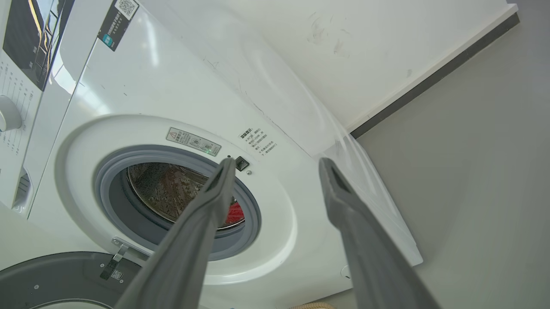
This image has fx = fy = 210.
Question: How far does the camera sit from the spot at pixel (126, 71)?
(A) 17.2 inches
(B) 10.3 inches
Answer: (B)

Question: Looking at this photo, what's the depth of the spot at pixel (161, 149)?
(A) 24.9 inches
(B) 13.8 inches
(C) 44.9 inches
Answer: (B)

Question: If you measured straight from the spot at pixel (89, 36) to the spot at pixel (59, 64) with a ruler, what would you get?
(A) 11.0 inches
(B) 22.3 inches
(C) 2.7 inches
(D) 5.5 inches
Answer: (C)

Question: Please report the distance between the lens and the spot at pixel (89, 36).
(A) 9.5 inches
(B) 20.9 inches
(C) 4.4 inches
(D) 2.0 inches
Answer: (A)

